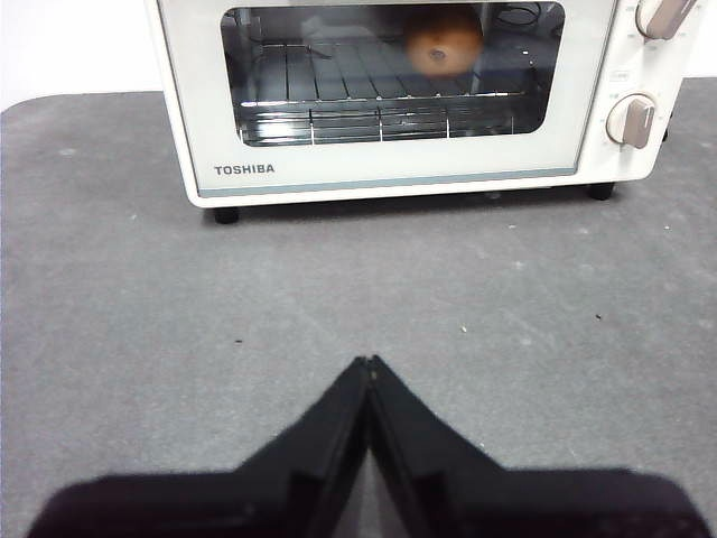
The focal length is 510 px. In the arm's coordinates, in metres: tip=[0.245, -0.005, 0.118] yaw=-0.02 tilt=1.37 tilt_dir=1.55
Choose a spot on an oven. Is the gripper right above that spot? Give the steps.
Oven: pixel (403, 181)
Where the gripper would land: below the picture
Error right in the picture ≈ 0.028 m
Error up in the picture ≈ 0.277 m
Picture right, in the arm's axes = (cos(yaw), sin(yaw)) = (cos(-0.02), sin(-0.02)) = (1.000, -0.020)
Picture up, in the arm's axes = (-sin(yaw), cos(yaw)) = (0.020, 1.000)
Move = error right × picture right + error up × picture up = 0.028 × (1.000, -0.020) + 0.277 × (0.020, 1.000) = (0.034, 0.276) m
Goal = tip + move = (0.245, -0.005) + (0.034, 0.276) = (0.279, 0.271) m
Distance to move = √(0.034² + 0.276²) = 0.278 m
Lined up (within 0.02 m)? 0.278 ≥ 0.02, so no
